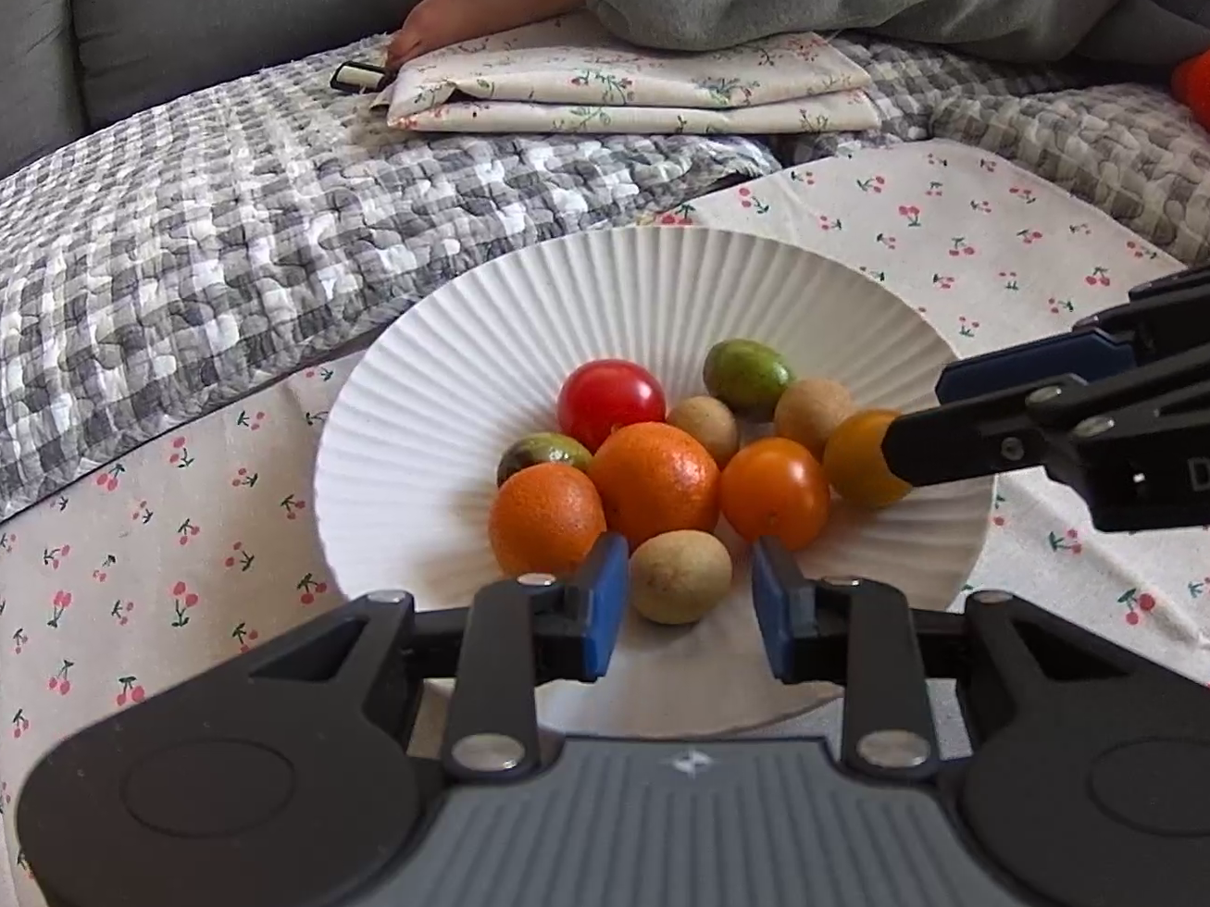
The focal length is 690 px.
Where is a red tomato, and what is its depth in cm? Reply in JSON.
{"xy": [608, 393], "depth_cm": 22.8}
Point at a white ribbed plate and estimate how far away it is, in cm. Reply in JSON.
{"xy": [469, 372], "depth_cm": 24.8}
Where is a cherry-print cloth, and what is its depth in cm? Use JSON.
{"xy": [181, 556], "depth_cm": 20.8}
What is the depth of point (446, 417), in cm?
23.3
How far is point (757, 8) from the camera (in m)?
0.43
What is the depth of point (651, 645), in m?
0.17
